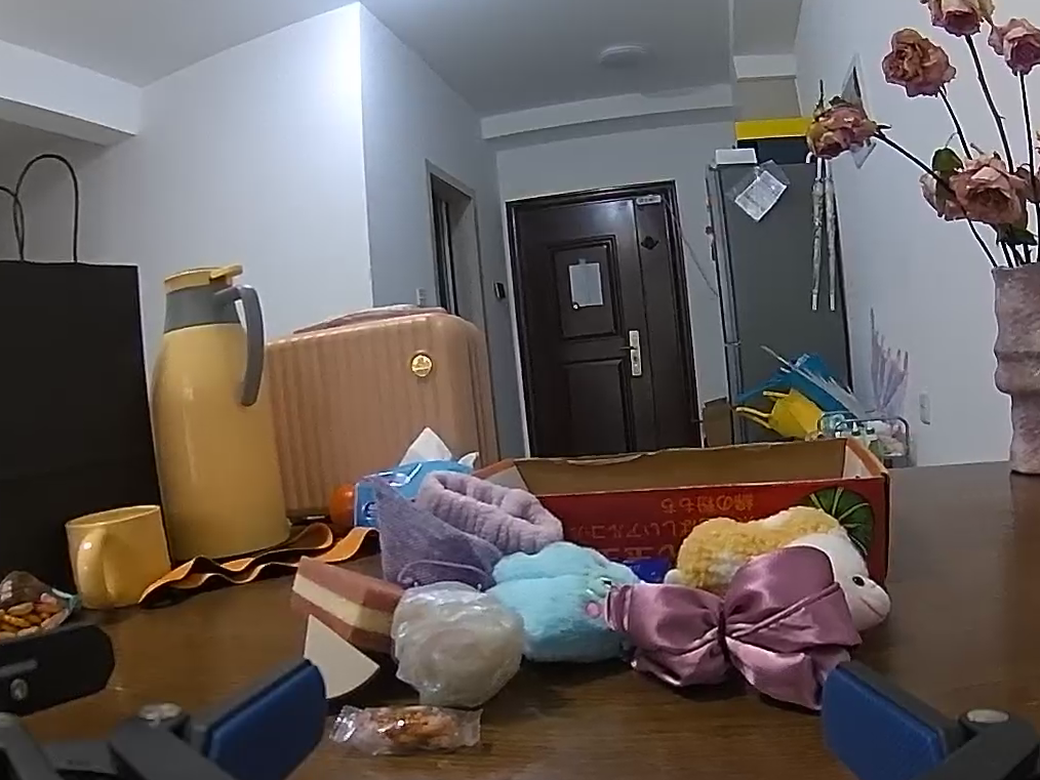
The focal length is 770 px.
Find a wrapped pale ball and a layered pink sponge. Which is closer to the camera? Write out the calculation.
Wrapped pale ball: pixel (458, 641), depth ≈ 33.4 cm
Layered pink sponge: pixel (351, 605), depth ≈ 37.0 cm
Depths: 33.4 < 37.0
Answer: wrapped pale ball
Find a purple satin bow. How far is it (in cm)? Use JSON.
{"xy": [735, 630], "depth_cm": 33.0}
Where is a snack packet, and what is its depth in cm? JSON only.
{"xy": [407, 730], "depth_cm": 30.8}
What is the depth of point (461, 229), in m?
4.353
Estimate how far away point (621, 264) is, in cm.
504.6
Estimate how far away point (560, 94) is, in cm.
448.2
